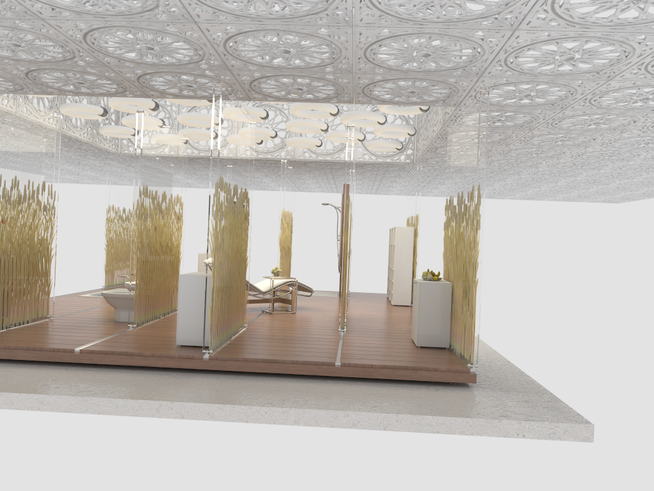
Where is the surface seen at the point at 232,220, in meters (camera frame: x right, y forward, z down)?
(-1.01, 6.05, -0.26)

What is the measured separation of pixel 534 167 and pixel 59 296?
9254mm

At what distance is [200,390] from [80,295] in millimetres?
6400

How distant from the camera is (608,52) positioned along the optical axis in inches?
186

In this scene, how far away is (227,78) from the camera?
5.96 metres

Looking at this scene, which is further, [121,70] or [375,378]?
[121,70]

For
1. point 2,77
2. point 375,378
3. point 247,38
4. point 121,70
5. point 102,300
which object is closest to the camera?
point 247,38

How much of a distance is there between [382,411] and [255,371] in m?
1.44

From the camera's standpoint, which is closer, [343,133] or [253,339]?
[253,339]

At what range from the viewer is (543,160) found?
10.4m

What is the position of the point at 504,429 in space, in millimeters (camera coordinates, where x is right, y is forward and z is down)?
(1340, 4266, 1383)

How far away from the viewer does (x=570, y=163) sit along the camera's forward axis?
35.1 ft

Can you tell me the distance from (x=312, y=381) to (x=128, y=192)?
8.88 meters

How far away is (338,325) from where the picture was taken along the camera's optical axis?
768 centimetres

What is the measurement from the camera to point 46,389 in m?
4.60

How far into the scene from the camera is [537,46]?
15.2 ft

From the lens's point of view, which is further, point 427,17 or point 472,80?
point 472,80

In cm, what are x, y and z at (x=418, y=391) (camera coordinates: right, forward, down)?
(80, 500, 129)

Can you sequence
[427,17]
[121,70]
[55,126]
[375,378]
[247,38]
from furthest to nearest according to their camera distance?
[55,126] → [121,70] → [375,378] → [247,38] → [427,17]

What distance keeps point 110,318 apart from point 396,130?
17.2ft

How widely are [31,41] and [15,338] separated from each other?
2941mm

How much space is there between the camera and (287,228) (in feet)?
35.9

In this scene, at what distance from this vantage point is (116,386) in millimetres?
4765
